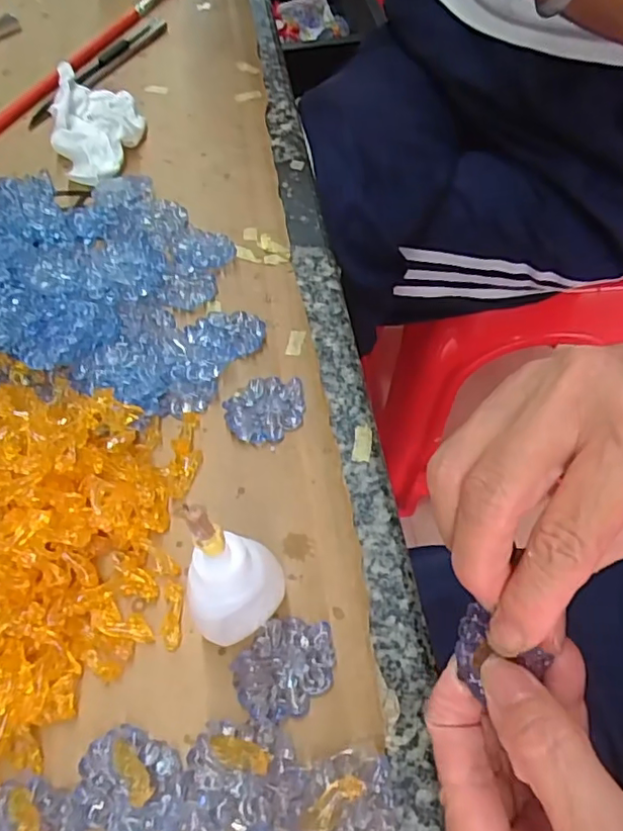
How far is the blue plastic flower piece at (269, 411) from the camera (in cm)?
27.3
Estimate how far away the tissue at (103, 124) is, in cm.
37.3
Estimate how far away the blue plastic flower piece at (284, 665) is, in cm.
21.6
